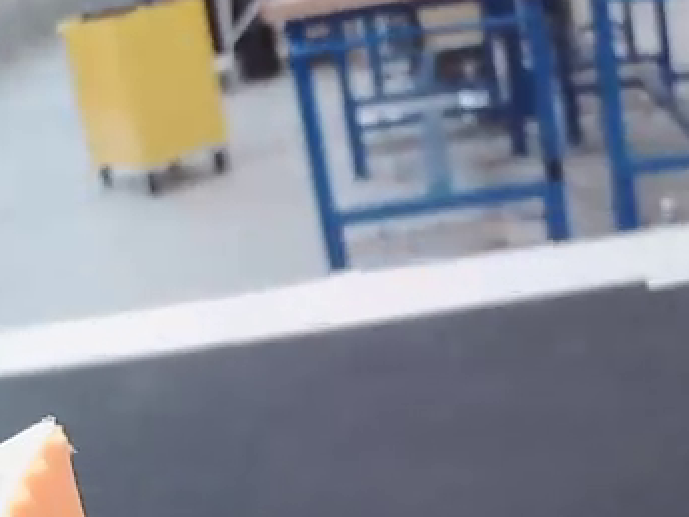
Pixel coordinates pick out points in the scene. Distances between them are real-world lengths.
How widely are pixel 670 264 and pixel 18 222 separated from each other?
4192mm

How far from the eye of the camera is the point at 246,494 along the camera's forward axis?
0.751 m

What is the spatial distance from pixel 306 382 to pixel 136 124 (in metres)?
4.021

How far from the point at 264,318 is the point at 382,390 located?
234 mm

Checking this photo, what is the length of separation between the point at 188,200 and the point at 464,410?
3.898 metres

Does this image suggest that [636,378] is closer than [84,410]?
Yes

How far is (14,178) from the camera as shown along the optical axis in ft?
18.389

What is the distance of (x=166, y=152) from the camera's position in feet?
16.072

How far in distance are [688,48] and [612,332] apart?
15.204ft

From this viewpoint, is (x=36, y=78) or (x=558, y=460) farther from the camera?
(x=36, y=78)

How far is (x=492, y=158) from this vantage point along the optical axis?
420.1cm

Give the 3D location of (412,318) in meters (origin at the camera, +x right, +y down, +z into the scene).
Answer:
(0.062, 0.055, 1.008)

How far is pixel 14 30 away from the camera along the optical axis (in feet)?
24.970

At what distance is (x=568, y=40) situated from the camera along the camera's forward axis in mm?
4416

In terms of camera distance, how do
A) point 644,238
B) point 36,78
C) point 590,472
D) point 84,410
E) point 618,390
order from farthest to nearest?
point 36,78, point 644,238, point 84,410, point 618,390, point 590,472

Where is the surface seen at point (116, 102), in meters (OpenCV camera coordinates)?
(-1.038, -0.700, 4.803)

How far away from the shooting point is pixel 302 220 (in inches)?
159.50

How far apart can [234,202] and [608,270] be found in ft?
11.386

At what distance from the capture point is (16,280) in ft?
13.130

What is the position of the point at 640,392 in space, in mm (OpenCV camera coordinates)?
(214, 98, 780)

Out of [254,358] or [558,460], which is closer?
[558,460]

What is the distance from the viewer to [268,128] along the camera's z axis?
5656 mm

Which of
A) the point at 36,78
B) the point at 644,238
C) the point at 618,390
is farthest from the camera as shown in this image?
the point at 36,78
